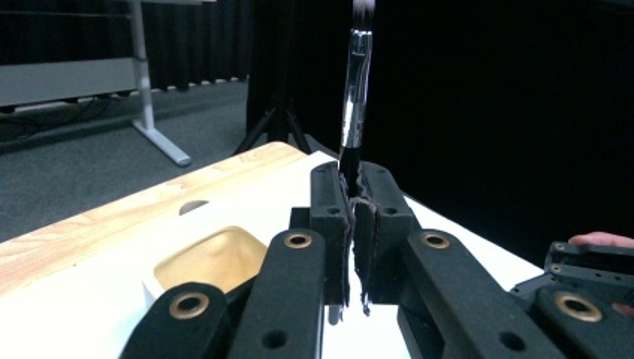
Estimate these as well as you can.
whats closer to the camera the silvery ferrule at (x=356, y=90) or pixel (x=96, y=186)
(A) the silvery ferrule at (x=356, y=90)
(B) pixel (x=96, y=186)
A
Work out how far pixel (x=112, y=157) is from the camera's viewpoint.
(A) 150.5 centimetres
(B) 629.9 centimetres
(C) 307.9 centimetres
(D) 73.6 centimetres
A
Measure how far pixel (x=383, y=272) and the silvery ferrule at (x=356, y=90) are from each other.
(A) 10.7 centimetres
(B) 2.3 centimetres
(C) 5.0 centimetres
C
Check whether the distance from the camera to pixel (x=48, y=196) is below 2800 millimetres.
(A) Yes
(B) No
A
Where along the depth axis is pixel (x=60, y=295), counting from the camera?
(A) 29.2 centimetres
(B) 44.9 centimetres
A
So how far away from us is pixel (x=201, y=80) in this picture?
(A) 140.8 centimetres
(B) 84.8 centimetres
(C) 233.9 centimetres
C
